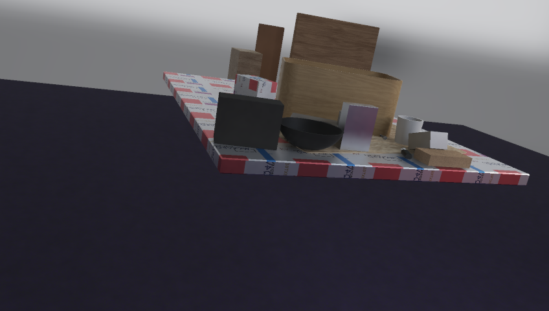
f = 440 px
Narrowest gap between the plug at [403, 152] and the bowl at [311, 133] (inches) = 5.8 inches
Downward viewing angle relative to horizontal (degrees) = 16°
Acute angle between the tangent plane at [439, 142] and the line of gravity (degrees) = 19°
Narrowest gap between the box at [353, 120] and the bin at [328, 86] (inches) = 5.8 inches
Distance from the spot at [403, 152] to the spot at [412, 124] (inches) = 4.9 inches
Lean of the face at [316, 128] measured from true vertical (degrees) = 31°
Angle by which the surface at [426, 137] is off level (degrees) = 90°
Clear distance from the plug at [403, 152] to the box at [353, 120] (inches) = 3.0 inches
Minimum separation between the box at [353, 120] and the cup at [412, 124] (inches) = 5.8 inches
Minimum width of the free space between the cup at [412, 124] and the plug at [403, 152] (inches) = 3.3 inches
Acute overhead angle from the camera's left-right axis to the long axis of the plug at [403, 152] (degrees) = 87°
